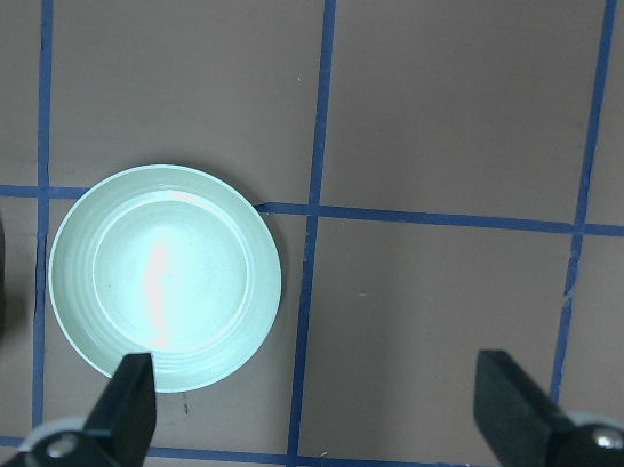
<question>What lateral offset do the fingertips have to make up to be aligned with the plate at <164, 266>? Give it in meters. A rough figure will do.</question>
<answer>0.12 meters to the left.</answer>
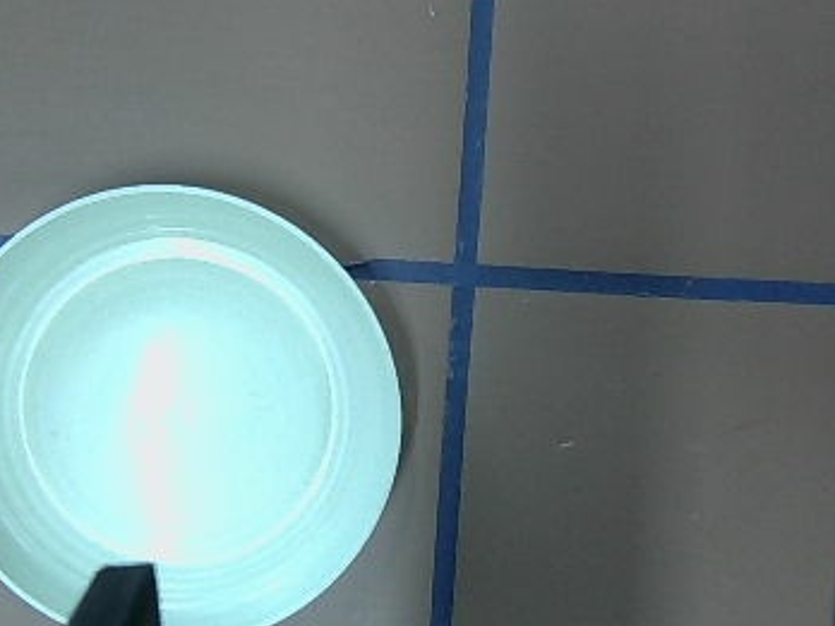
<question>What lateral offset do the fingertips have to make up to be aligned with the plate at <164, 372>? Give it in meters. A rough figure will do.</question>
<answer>0.13 meters to the left.</answer>
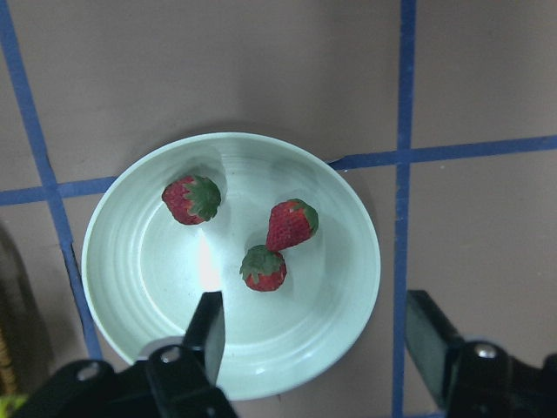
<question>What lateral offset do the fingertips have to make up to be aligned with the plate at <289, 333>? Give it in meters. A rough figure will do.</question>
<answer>0.01 meters to the left.</answer>
